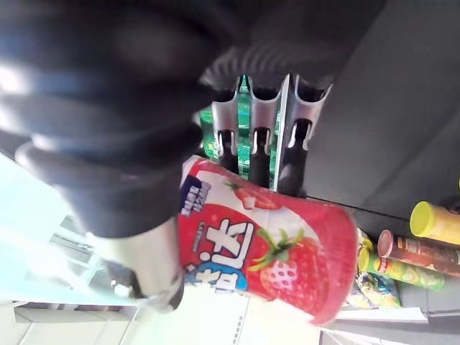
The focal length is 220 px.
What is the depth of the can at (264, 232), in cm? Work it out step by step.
Physical span ≈ 4.6 cm
Edge pixels: (246, 291), (277, 194)
Span in pixels = sqrt((277 - 246)^2 + (291 - 194)^2) = 102 px
Depth = focal length * physical span / span in pixels = 220 * 4.6 / 102 = 9.9 cm
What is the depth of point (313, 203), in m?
0.107
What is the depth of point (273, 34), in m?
0.060
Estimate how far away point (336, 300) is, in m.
0.093
